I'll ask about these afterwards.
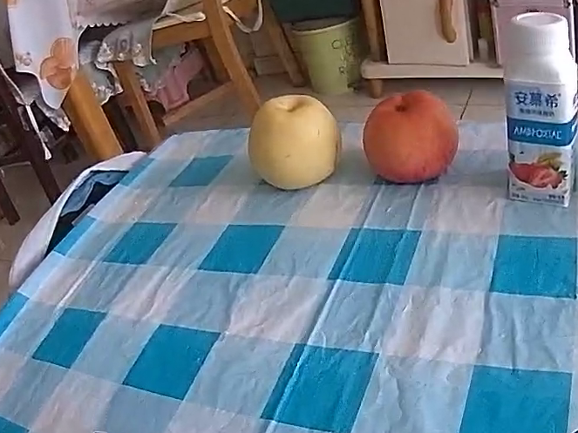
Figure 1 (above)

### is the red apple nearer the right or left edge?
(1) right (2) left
1

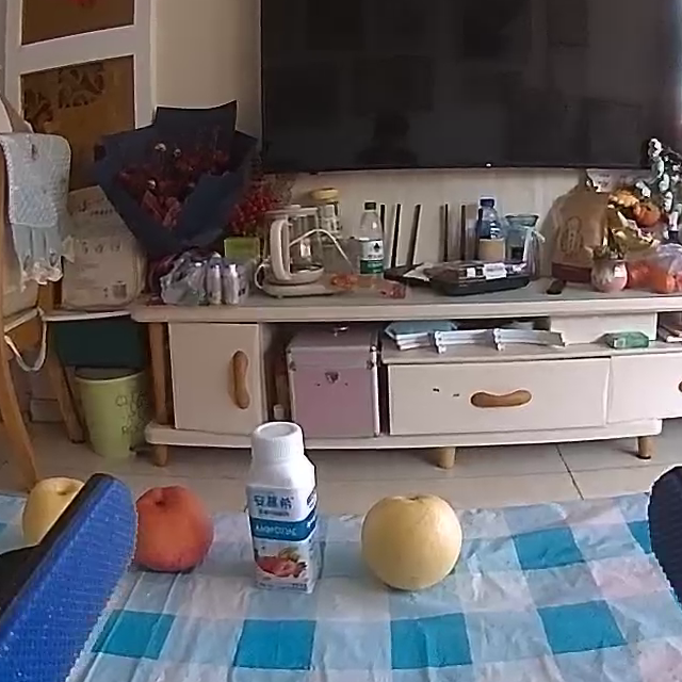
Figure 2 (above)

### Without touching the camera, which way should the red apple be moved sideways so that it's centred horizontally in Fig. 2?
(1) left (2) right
2

